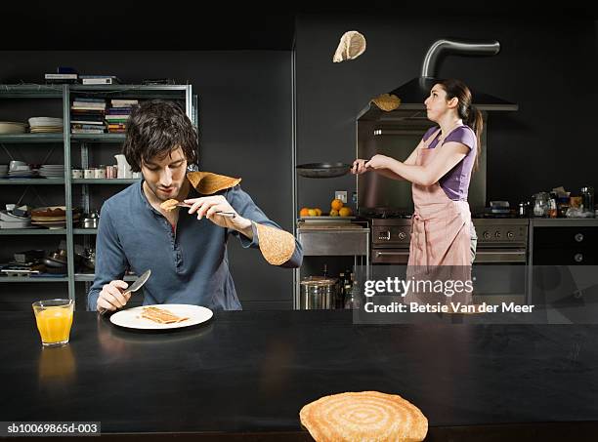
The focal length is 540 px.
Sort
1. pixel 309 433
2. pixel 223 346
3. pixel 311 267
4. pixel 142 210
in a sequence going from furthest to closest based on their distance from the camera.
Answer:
pixel 311 267
pixel 142 210
pixel 223 346
pixel 309 433

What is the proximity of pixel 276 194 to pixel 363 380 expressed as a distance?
4272 mm

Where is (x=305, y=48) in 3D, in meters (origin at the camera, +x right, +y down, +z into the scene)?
(0.05, -1.42, 4.40)

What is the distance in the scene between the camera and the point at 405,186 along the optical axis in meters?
4.64

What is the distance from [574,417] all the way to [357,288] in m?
3.09

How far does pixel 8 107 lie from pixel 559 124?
4.96m

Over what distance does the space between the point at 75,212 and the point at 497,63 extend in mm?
3839

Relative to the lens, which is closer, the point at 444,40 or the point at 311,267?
the point at 444,40

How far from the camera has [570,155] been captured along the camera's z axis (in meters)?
4.65

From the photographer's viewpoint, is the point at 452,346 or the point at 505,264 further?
the point at 505,264

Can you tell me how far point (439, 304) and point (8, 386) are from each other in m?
2.51

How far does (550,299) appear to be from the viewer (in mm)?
4281

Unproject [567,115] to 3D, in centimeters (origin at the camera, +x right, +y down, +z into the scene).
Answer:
(231, -91, 463)

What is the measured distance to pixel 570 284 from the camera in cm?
417

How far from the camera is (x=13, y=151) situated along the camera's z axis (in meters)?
4.97

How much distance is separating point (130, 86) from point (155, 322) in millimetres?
3521

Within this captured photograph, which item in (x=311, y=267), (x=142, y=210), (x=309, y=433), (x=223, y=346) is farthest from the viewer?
(x=311, y=267)

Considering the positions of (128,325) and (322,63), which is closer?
(128,325)

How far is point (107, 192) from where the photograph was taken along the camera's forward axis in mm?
5062

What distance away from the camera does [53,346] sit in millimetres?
1204

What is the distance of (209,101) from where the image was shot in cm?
513

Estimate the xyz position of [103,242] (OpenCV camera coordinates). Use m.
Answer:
(-0.69, 0.08, 1.88)

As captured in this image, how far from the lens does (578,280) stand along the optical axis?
4105mm
